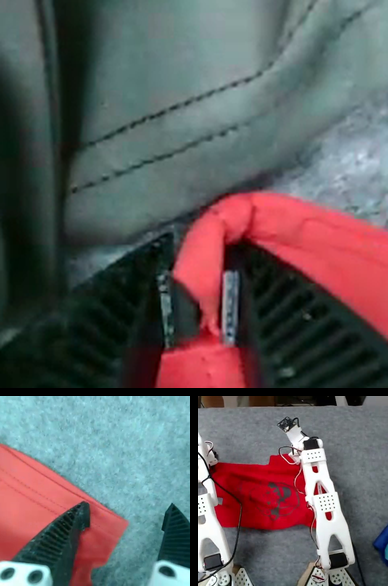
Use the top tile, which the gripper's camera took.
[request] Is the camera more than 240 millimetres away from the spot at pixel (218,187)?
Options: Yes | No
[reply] No
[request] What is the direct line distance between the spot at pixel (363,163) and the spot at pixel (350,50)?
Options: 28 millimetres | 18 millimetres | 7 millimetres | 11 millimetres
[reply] 28 millimetres
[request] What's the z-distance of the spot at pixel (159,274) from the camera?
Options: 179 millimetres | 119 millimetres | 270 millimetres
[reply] 119 millimetres
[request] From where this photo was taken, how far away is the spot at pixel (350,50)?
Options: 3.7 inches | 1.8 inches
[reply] 3.7 inches
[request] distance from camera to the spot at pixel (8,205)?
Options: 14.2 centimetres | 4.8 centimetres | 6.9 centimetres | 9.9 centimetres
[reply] 9.9 centimetres
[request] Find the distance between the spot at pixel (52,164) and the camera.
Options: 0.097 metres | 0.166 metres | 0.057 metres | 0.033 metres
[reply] 0.097 metres
